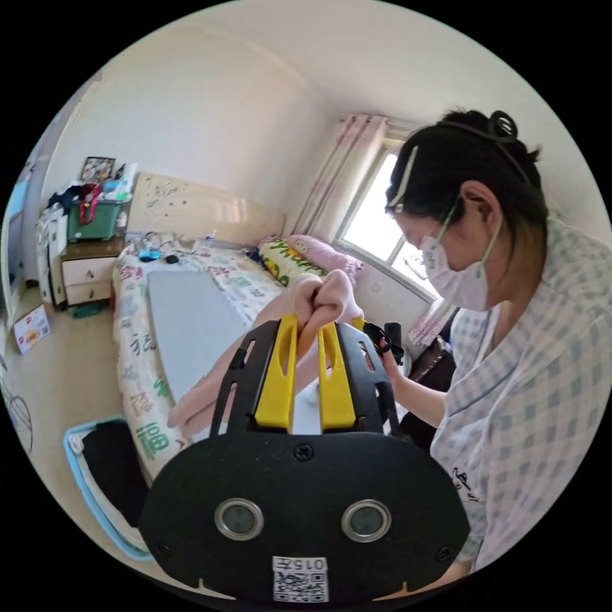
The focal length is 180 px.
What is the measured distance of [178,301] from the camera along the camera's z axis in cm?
82.4

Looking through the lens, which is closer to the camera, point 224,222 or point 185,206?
point 185,206

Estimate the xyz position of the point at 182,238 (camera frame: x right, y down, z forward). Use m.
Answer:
(-1.163, -0.670, 1.320)

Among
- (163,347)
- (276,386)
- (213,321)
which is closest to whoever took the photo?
(276,386)

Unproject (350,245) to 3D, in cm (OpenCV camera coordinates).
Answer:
(54.9, -87.4, 224.1)

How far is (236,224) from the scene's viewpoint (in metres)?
1.99

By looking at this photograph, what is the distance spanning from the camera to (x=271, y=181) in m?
2.01

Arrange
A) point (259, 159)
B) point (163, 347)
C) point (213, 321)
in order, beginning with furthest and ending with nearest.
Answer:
point (259, 159)
point (213, 321)
point (163, 347)

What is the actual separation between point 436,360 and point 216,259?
2064 mm

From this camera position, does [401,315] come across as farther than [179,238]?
Yes

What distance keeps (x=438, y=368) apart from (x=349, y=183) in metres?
2.16

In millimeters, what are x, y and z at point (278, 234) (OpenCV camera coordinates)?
(-469, -1184, 2565)

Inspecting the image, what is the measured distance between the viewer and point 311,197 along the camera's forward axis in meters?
2.12

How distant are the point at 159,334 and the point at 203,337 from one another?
7.99 inches

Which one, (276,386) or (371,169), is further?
(371,169)

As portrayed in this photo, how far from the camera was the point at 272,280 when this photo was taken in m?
1.70

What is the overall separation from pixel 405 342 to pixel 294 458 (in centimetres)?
200.2

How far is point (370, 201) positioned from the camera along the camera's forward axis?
2056 millimetres

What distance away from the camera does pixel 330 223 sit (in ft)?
6.69

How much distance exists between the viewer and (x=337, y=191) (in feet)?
6.27

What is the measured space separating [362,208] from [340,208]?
1.356 feet

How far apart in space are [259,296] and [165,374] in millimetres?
897

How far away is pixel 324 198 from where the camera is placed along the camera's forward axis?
203.0cm
